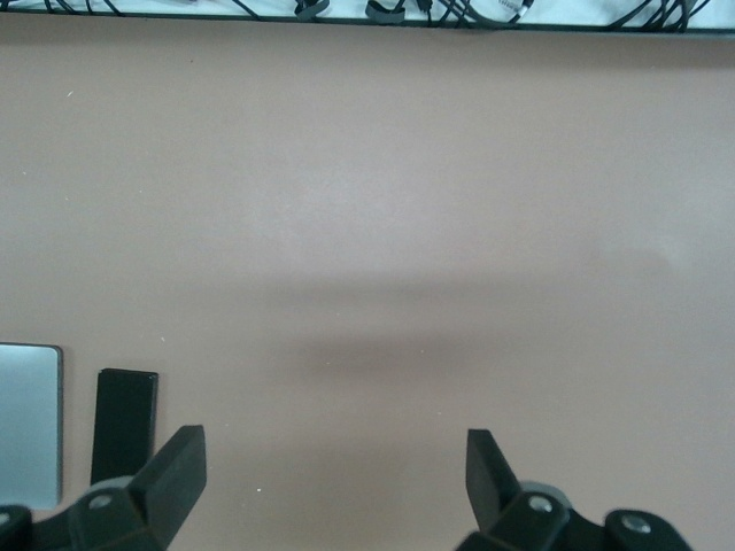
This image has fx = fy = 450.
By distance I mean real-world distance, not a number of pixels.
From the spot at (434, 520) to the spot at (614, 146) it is 22 inches.
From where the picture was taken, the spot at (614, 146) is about 22 inches away.
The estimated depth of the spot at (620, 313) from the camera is 23 inches.
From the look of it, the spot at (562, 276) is 23 inches from the camera.
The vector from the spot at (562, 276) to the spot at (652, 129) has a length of 9 inches.
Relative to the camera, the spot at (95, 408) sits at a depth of 22 inches.
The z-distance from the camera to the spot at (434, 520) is 23 inches.
